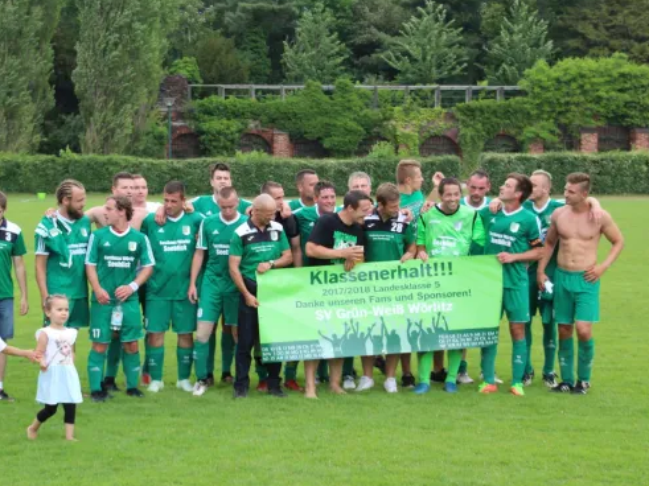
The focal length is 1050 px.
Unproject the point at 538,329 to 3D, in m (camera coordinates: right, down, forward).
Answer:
(2.98, 1.20, 14.68)

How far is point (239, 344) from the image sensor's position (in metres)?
10.0

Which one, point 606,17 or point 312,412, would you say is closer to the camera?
point 312,412

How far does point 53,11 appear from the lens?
52388 mm

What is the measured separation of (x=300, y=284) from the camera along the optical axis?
1017 cm

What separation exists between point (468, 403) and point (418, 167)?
8.24 ft

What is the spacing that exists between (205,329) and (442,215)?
2.59 m

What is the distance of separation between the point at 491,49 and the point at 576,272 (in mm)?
59599

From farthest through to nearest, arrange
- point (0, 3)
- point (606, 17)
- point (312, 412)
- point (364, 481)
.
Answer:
point (606, 17) > point (0, 3) > point (312, 412) > point (364, 481)

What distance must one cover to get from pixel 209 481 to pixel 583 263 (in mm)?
4565

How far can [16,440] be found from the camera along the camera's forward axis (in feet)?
27.6

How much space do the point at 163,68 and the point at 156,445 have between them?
2324 inches

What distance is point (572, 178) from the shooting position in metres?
10.2

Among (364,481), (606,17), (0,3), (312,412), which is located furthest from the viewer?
(606,17)

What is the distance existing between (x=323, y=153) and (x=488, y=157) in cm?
1660

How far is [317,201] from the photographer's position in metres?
10.6

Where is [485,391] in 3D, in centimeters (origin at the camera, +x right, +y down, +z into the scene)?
(158, 146, 1032)

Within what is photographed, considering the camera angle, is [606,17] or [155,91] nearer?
[155,91]

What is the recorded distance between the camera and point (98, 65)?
169ft

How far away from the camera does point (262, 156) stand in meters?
49.0

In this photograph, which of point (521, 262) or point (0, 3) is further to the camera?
point (0, 3)

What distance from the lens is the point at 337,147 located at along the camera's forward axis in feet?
198

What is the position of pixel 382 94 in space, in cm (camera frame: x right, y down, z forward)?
(340, -869, 6141)
